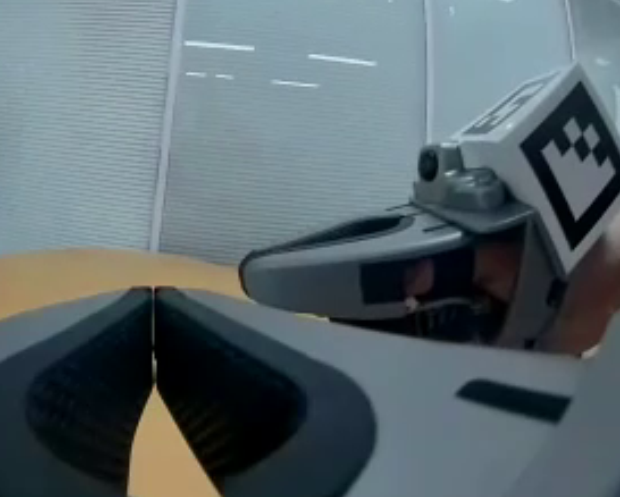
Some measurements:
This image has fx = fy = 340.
Of the spot at 82,287 and the spot at 294,205, the more distant from the viewpoint is the spot at 294,205.
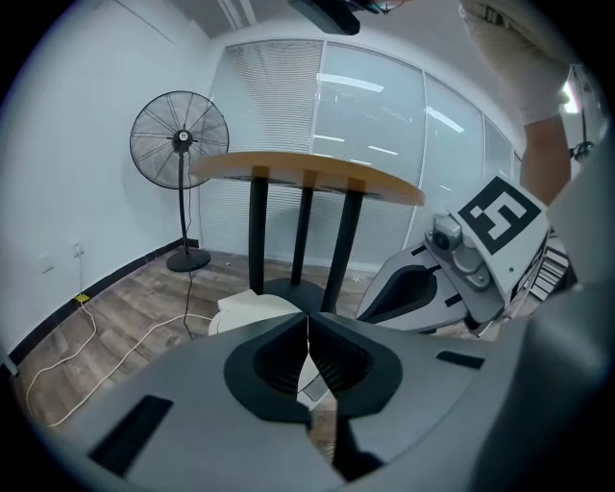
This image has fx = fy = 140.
Of the spot at 197,322 and the spot at 258,132, the more distant from the viewpoint is the spot at 258,132.
